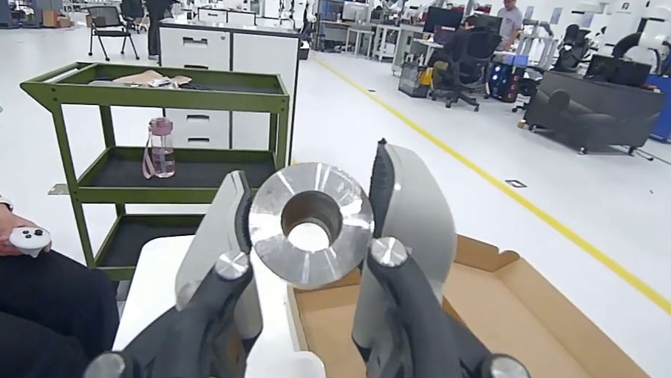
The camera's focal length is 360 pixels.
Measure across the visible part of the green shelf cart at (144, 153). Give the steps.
True size ≈ 71.2 cm
Opposite edges: (67, 183), (289, 100)
Size in pixels = sqrt((289 - 67)^2 + (183 - 100)^2) = 237 px
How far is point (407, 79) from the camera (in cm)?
462.6
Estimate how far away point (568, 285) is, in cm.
155.7
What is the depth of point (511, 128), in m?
3.766
